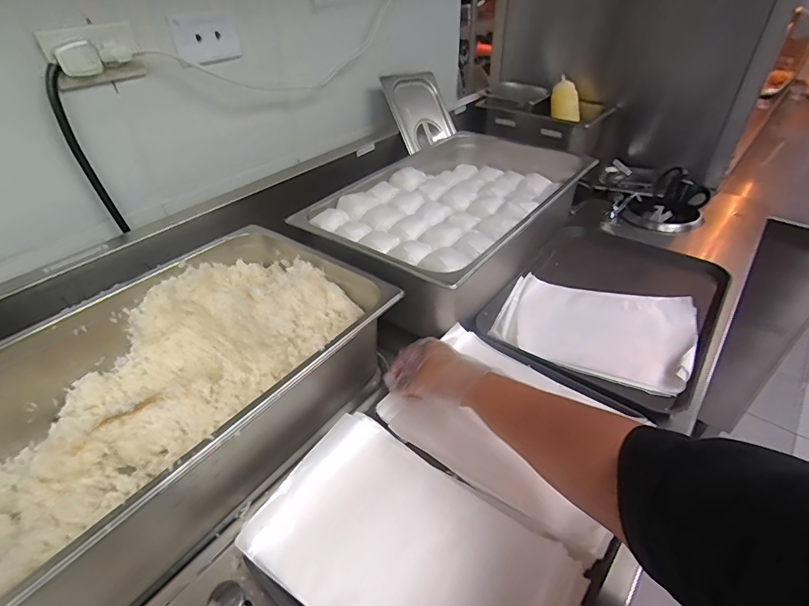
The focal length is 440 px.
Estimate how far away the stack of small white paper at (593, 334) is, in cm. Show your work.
Edge pixels: (494, 320), (695, 351)
Real span: about 30.9 cm
Span in pixels = sqrt((695 - 494)^2 + (351 - 320)^2) = 203 px
Depth = focal length * real span / span in pixels = 440 * 30.9 / 203 = 67.0 cm
